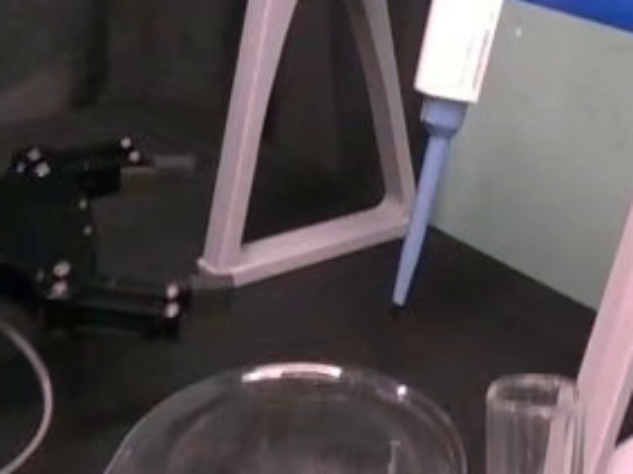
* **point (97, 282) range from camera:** 37.2 cm
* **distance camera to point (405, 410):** 26.7 cm
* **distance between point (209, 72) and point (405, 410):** 68.2 cm
